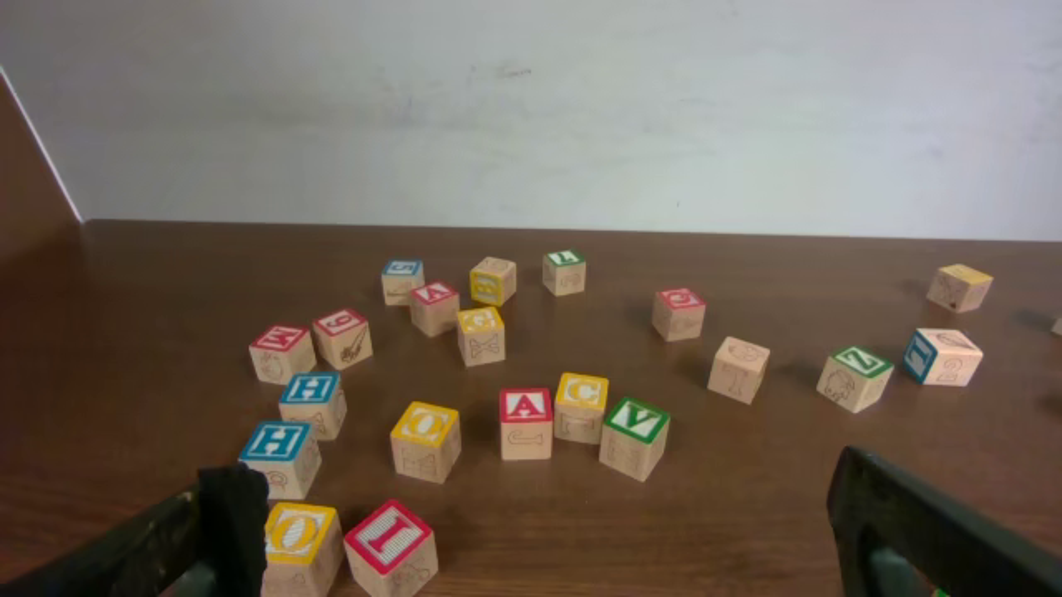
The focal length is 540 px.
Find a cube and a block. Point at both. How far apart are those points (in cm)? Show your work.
Cube: pixel (636, 423), depth ≈ 30.7 cm
Block: pixel (425, 433), depth ≈ 29.9 cm
Offset across the image ≈ 11.9 cm
Depth offset = 30.7 − 29.9 = 0.8 cm
Distance = √(offset across the image² + depth offset²) = √(11.9² + 0.8²) = 11.9 cm
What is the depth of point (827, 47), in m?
0.520
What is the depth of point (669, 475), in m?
0.315
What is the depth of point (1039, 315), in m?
0.472
